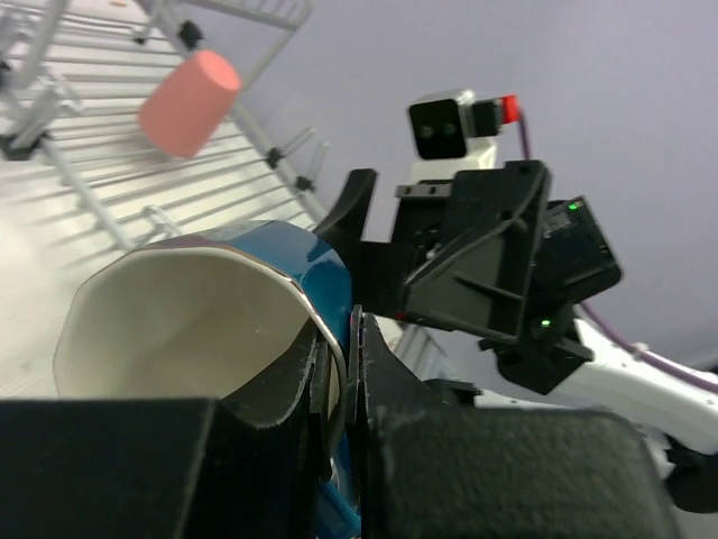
- range to point x=90, y=175: 18 inches
- point x=674, y=120 distance from lens: 22 inches
- sensor-to-point x=580, y=175 distance: 24 inches
- distance camera to point x=123, y=211: 18 inches
- how much farther point x=242, y=36 is than point x=641, y=53: 6 inches
- point x=80, y=318 depth value: 5 inches
- true distance point x=641, y=53 to point x=242, y=36: 23 inches
